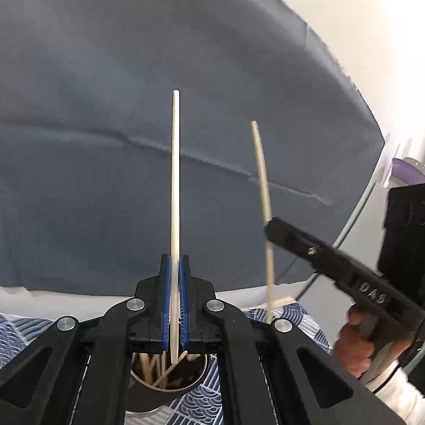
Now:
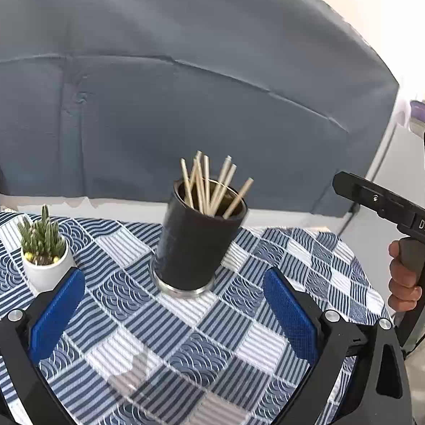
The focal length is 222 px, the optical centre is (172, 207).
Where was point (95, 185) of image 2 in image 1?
[31, 278]
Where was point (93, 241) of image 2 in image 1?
hidden
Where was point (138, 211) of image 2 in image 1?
[80, 304]
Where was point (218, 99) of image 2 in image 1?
[182, 189]
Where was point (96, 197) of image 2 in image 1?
[33, 289]
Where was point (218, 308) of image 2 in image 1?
[174, 422]
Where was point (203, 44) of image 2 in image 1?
[171, 112]
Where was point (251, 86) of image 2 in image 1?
[228, 171]
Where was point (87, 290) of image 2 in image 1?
hidden
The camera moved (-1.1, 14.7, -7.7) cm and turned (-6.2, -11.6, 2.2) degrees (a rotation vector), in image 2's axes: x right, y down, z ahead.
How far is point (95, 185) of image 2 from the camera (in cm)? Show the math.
Match in image 1: (31, 278)
Lens distortion: too large to triangulate
Depth by eye ≈ 46.2 cm
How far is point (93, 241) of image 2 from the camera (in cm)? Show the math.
Match in image 1: hidden, so can't triangulate
Depth by eye ≈ 38.2 cm
